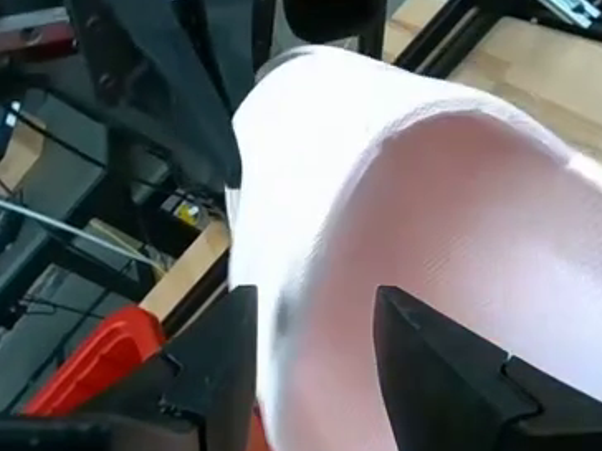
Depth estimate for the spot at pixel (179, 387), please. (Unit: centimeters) 6.2 cm
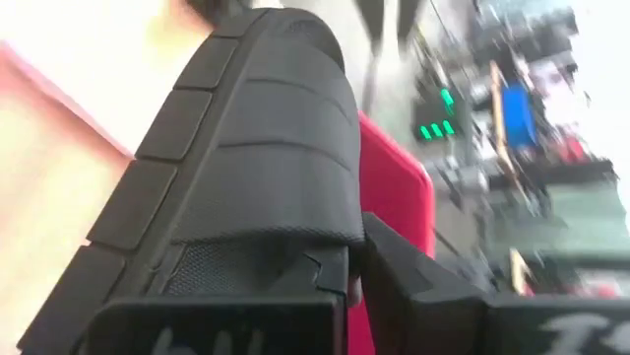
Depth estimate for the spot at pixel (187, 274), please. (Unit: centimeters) 7.4 cm
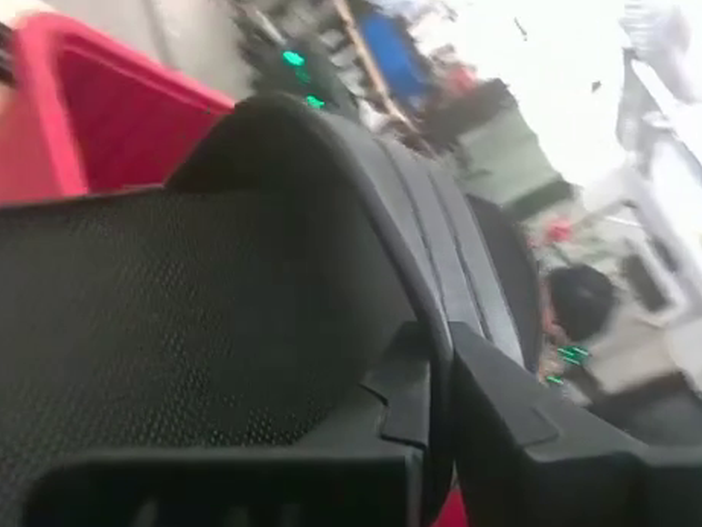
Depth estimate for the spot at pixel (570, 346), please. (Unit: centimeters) 331.6 cm
